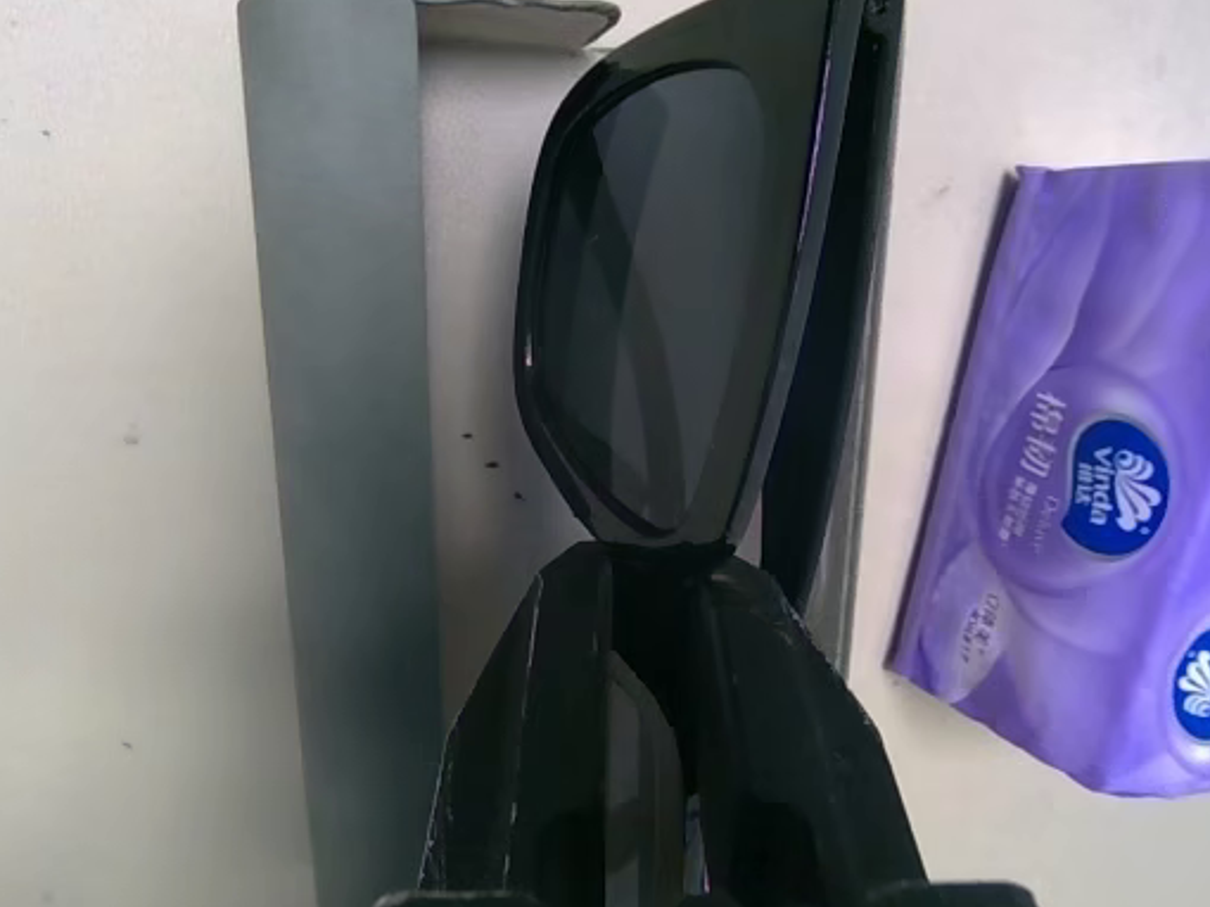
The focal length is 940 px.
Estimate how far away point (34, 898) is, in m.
0.162
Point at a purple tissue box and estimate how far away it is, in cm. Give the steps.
Location: (1111, 606)
Endpoints: (1105, 169), (1105, 789)
Apparent size = 789 − 169 = 620 px
Real size ≈ 11.9 cm
Distance from the camera = focal length × real size ÷ apparent size = 940 × 11.9 ÷ 620 = 18.0 cm
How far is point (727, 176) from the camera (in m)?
0.100
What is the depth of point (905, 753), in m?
0.239
